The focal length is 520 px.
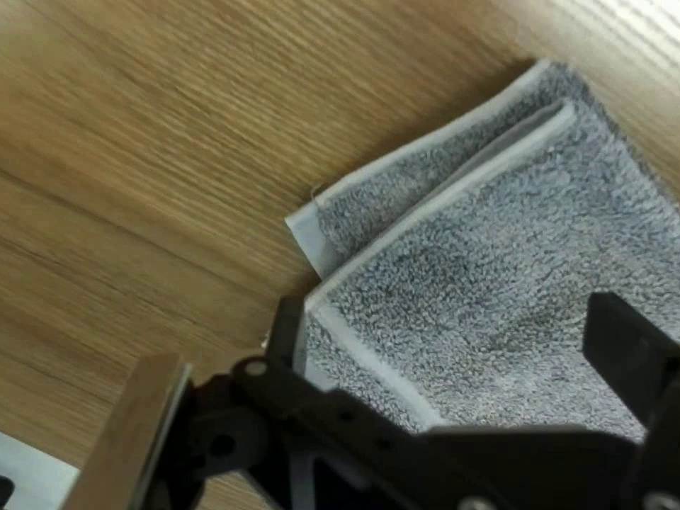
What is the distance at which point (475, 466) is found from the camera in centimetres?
8.6

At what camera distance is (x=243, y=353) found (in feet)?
0.871

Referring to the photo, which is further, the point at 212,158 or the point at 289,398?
the point at 212,158

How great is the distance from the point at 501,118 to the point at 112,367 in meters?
0.228

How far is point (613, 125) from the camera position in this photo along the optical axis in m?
0.194

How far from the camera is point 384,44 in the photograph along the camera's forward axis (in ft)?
0.673

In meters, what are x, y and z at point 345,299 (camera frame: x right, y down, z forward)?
(0.003, 0.020, 0.235)

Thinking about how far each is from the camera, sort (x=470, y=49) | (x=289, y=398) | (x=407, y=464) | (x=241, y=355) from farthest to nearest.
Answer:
(x=241, y=355) > (x=470, y=49) > (x=289, y=398) > (x=407, y=464)

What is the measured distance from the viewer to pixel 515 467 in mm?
85

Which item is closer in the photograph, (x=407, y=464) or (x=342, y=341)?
(x=407, y=464)

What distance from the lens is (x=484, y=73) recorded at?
20.4cm

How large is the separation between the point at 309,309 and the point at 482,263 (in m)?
0.079

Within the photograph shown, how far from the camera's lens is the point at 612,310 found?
14.3 centimetres

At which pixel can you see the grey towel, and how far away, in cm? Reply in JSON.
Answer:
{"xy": [517, 270], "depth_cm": 22.2}

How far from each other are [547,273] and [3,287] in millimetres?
260

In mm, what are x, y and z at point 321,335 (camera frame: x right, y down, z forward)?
(-9, 37, 240)

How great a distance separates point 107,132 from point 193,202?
1.82 inches

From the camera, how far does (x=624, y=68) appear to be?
0.647ft
